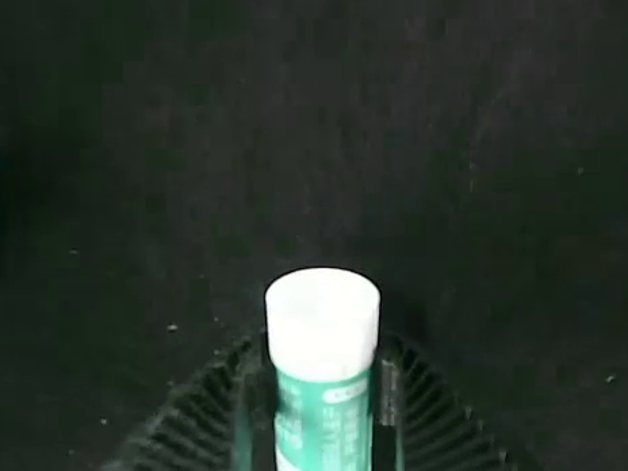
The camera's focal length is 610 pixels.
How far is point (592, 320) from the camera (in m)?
0.13
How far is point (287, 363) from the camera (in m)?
0.12
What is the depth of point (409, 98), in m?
0.12
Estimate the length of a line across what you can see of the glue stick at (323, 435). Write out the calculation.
Physical size ~ 2.0 cm
Edge pixels: (275, 435), (371, 435)
Size in the image = 371 - 275 = 96 px
